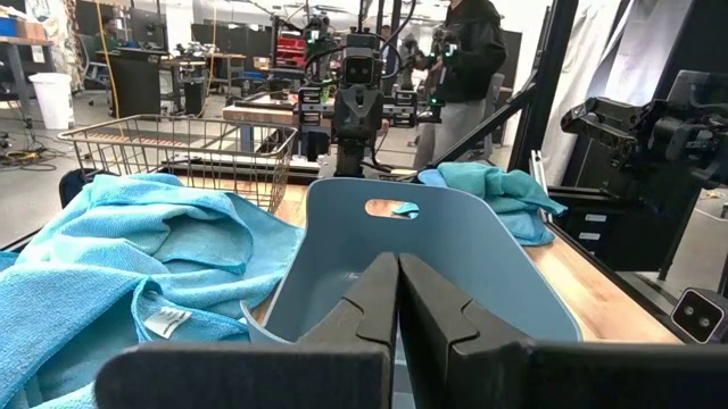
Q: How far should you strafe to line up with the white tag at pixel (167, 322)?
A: Left 6.3 in.
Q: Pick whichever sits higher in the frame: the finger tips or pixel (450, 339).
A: The finger tips.
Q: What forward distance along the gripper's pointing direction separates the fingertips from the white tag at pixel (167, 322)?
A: 5.2 in.
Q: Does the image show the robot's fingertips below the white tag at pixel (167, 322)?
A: No.
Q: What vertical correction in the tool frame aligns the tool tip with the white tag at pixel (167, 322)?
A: Down 4.7 in.
